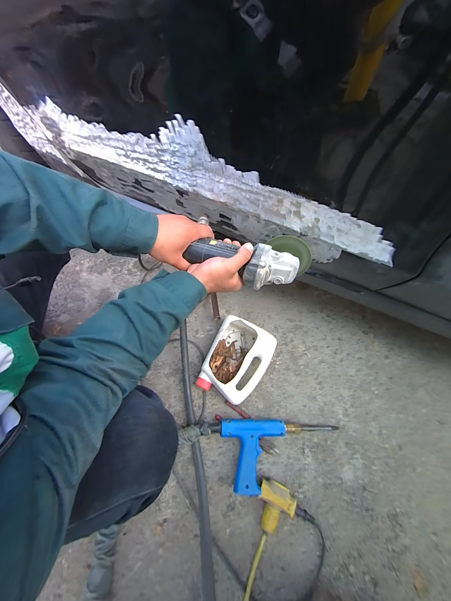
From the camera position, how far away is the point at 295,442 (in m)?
0.59

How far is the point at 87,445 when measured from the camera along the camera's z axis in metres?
0.23

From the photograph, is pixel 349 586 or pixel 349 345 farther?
pixel 349 345

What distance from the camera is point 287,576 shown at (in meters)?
0.46

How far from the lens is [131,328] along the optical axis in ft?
1.08

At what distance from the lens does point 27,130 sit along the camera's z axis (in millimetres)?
508

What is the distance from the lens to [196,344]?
0.72 metres

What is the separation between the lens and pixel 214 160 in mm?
378

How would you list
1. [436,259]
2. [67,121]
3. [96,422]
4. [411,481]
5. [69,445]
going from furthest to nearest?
[411,481] > [67,121] > [436,259] > [96,422] > [69,445]

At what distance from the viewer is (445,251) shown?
32.7 cm

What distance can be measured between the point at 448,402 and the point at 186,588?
850 mm

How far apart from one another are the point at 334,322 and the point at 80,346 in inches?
30.54

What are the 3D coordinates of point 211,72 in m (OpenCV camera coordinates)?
(-0.052, -0.826, 0.785)

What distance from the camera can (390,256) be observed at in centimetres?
36.4

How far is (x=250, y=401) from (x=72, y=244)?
0.58 meters

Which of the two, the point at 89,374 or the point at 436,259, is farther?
the point at 436,259

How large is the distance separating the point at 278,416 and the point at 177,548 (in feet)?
1.19

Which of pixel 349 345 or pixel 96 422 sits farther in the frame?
pixel 349 345

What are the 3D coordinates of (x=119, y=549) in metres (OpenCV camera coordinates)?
(-0.232, 0.545, 0.474)

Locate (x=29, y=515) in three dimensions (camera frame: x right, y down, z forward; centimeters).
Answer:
(-13.4, 14.8, 14.8)

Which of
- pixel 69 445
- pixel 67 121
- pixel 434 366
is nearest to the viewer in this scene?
pixel 69 445

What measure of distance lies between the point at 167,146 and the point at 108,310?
315 millimetres

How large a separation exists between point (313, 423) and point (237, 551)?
334 mm
